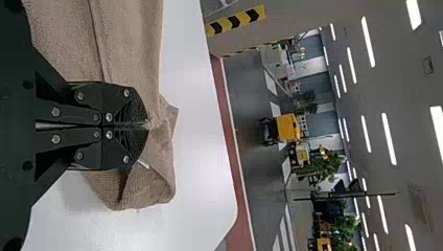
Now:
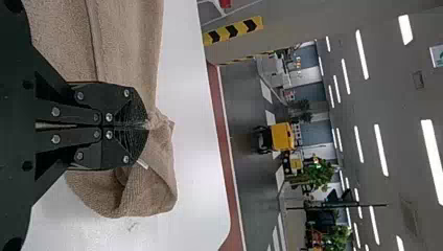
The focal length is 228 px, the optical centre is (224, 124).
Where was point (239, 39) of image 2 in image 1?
[242, 29]
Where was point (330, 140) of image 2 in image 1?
[337, 131]
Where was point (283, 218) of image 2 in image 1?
[290, 209]
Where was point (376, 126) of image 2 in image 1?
[384, 115]
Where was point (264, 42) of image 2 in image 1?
[267, 32]
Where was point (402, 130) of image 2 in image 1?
[411, 118]
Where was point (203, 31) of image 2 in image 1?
[205, 23]
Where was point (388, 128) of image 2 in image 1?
[396, 117]
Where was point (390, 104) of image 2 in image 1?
[397, 92]
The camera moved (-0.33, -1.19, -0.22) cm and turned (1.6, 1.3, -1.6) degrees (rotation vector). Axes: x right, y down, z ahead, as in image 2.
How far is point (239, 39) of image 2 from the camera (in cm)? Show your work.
In image 1: (242, 29)
Lens distortion: small
With the camera's turn undone = (242, 29) rotated by (-1.6, -1.3, 1.6) degrees = (239, 37)
Disparity in y = 37 - 39 = -2 px, too small to triangulate
Estimated depth ≈ 238.7 cm
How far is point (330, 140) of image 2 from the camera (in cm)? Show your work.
In image 1: (337, 131)
Lens distortion: small
With the camera's turn undone = (337, 131) rotated by (-1.6, -1.3, 1.6) degrees = (330, 140)
Disparity in x = 330 - 330 = 0 px, too small to triangulate
Estimated depth ≈ 1324.2 cm
